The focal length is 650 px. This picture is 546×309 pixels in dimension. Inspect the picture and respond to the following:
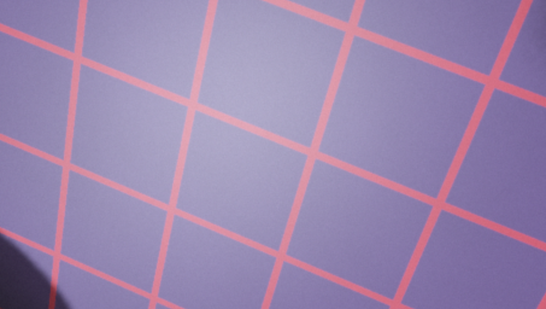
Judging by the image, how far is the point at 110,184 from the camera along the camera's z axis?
214 millimetres

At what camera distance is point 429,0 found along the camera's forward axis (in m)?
0.154

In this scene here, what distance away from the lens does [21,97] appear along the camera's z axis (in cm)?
21.2

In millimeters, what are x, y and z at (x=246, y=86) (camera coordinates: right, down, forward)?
(-7, -19, 182)

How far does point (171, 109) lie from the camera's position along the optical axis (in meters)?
0.194

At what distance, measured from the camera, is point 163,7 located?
18.1cm

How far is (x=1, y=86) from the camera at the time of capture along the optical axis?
21.3cm

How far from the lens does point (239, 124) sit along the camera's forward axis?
18.8cm

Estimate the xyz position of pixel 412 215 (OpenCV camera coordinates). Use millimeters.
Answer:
(39, 17, 179)

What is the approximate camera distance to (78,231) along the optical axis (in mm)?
227

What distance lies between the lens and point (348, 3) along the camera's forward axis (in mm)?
161
